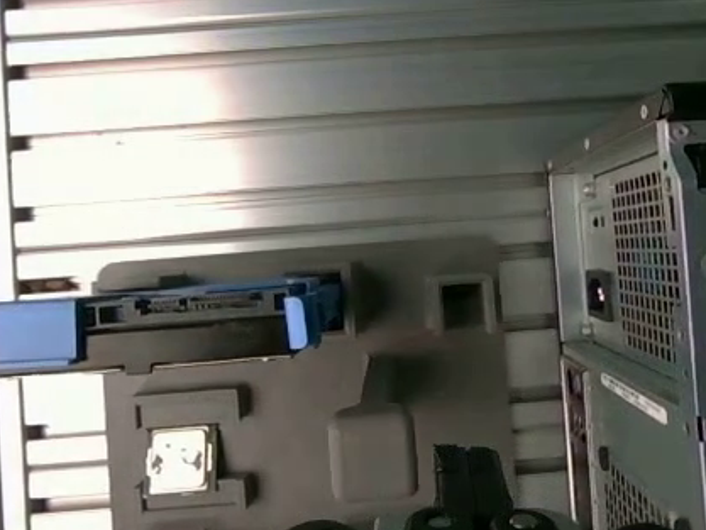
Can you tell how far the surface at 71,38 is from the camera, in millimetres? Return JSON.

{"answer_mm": 381}

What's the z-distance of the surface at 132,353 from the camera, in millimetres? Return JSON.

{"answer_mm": 223}

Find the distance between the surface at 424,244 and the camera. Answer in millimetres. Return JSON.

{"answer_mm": 366}

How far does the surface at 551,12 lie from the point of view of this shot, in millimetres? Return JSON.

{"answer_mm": 362}

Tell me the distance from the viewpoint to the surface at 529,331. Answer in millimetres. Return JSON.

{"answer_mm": 367}

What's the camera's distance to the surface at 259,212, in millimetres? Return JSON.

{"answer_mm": 377}

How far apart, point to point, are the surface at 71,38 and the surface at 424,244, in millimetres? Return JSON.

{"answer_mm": 228}

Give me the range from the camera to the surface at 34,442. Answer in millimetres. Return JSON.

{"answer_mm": 388}

